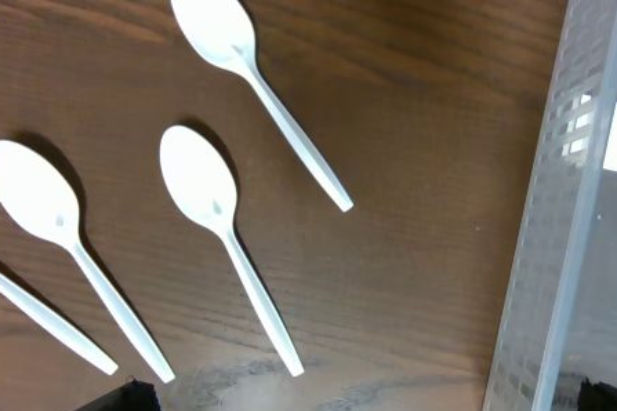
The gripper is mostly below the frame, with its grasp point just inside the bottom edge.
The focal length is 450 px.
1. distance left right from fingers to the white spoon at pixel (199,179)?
left by 98mm
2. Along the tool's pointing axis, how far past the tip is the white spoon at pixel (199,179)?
188mm
